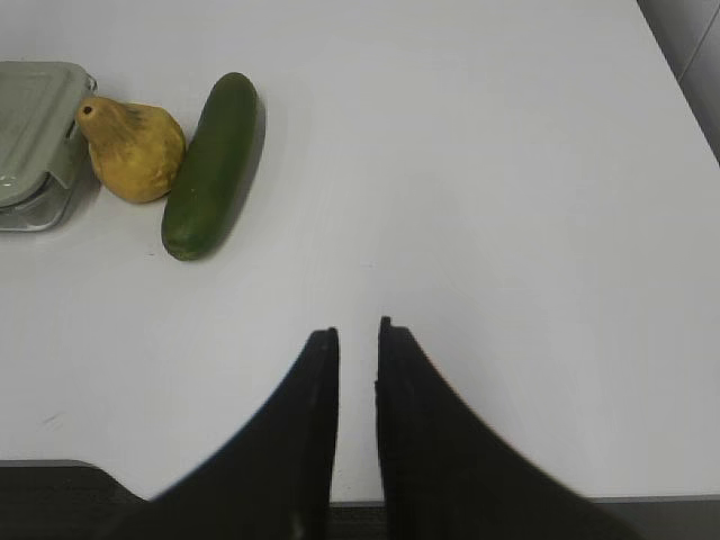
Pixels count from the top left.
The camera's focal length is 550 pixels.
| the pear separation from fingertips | 31.8 centimetres |
